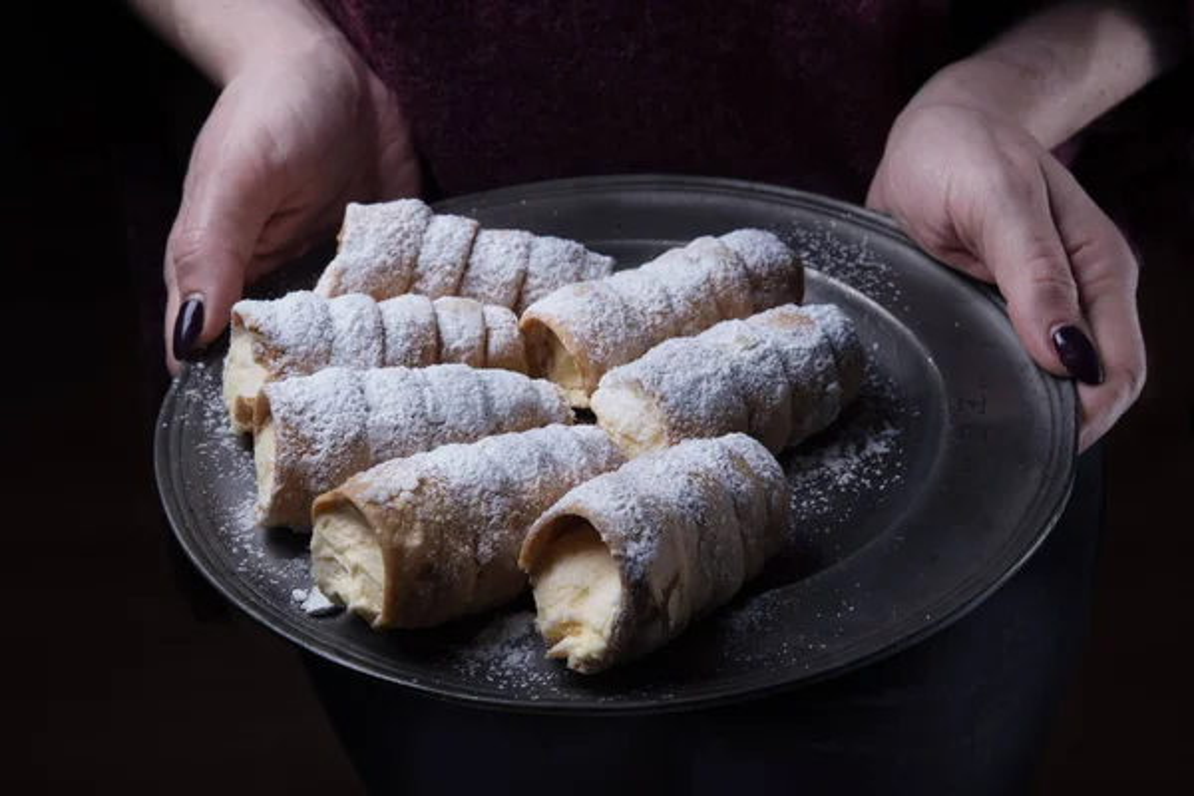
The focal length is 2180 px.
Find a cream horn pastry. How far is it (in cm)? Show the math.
Pixel: (381, 424)
Edges: (253, 456), (552, 385)
Apparent span = √((552 - 253)² + (456 - 385)²) = 307 px
True span ≈ 9.7 cm
Distance = focal length × true span / apparent span = 2180 × 9.7 / 307 = 68.9 cm
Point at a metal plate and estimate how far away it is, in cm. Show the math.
Pixel: (856, 480)
Edges: (188, 552), (1071, 416)
Apparent span = √((1071 - 188)² + (552 - 416)²) = 893 px
True span ≈ 28.4 cm
Distance = focal length × true span / apparent span = 2180 × 28.4 / 893 = 69.3 cm
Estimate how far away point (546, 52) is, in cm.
85.9
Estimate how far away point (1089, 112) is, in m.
0.889
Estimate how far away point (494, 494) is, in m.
0.656
